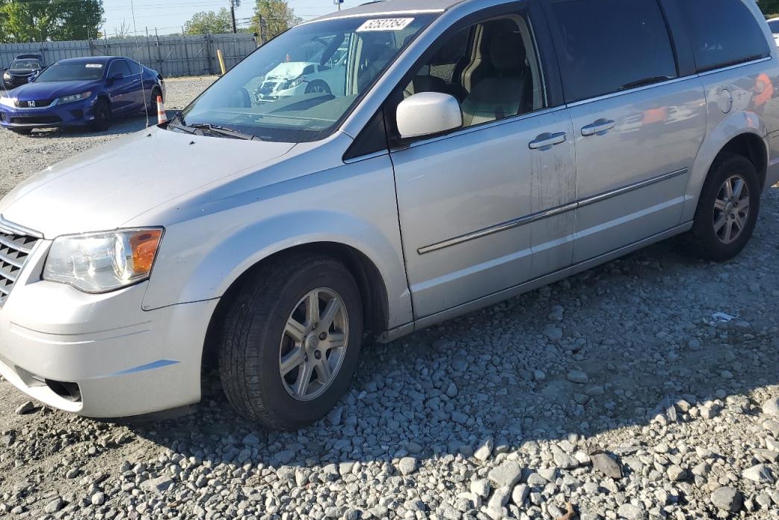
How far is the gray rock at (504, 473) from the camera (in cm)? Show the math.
Opposite edges: (487, 474), (521, 474)
Real size ≈ 13.7 cm
Apparent size = 521 − 487 = 34 px
Focal length ≈ 760 px
Distance = focal length × real size / apparent size = 760 × 13.7 / 34 = 306.2 cm
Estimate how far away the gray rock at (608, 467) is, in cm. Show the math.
Opposite edges: (590, 456), (623, 474)
Real size ≈ 15.2 cm
Apparent size = √((623 − 590)² + (474 − 456)²) = 38 px
Distance = focal length × real size / apparent size = 760 × 15.2 / 38 = 304.0 cm
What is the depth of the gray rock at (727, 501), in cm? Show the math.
Opposite edges: (710, 499), (743, 499)
Real size ≈ 12.5 cm
Apparent size = 743 − 710 = 33 px
Distance = focal length × real size / apparent size = 760 × 12.5 / 33 = 287.9 cm
